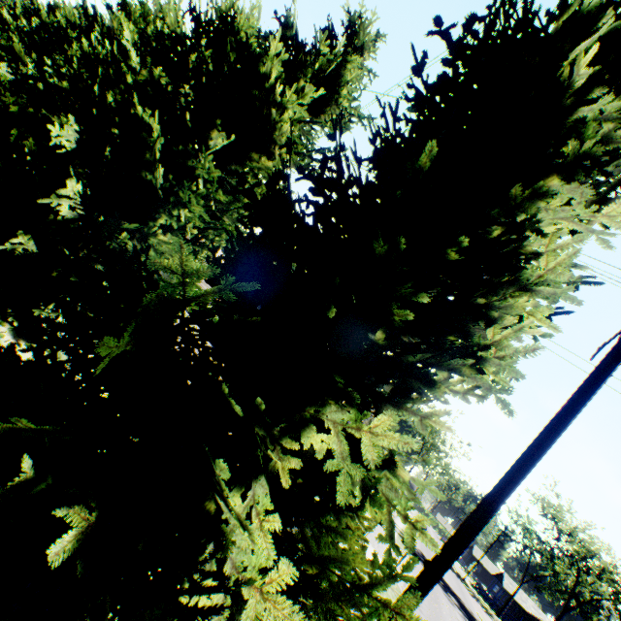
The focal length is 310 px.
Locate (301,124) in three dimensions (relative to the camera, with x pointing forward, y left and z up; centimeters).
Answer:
(779, 23, 466)

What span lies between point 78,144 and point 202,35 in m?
7.16

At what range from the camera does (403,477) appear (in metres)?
3.37

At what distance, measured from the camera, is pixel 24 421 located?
5.49 ft

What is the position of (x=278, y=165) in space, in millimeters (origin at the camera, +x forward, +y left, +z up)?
(7758, 788, 3624)

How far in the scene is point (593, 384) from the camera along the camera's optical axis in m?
4.72

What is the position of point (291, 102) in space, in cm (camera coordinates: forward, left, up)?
(681, 41, 456)

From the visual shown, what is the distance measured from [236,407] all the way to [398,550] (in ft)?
8.68

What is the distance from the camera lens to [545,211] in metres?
3.47

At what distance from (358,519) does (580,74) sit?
4617 mm

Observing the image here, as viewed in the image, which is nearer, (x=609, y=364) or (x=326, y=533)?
(x=326, y=533)

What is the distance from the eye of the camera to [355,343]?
305cm

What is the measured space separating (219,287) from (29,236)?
5.18 m

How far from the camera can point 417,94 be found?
4270mm

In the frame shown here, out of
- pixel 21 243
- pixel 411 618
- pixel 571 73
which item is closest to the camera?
pixel 411 618

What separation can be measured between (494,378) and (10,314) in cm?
845

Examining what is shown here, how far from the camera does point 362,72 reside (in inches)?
316

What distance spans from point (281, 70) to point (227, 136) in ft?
5.88

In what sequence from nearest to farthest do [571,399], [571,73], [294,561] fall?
1. [294,561]
2. [571,73]
3. [571,399]

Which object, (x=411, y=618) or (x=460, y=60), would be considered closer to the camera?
(x=411, y=618)

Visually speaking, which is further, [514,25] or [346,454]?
[514,25]

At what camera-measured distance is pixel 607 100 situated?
3268 mm

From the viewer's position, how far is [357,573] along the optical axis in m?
2.36
